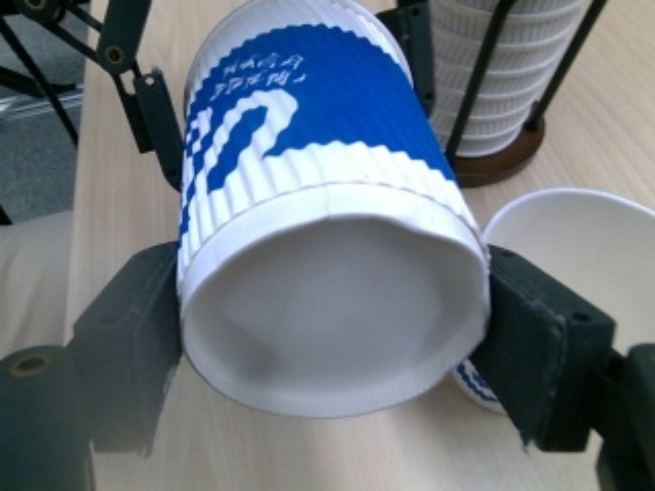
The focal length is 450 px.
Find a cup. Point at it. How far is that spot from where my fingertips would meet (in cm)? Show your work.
Where the fingertips would meet: pixel (314, 270), depth ≈ 11.2 cm
Cup: pixel (332, 275), depth ≈ 7.7 cm
Forward = object depth − fingertip depth = 7.7 − 11.2 = -3.5 cm
Right of the fingertips ≈ 0.0 cm
Down from the fingertips ≈ -0.1 cm
Straight-line distance = √(forward² + right² + down²) = √((-3.5)² + 0.0² + (-0.1)²) = 3.5 cm
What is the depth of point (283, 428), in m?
0.218
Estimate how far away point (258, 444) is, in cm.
21.6
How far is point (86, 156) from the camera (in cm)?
32.3
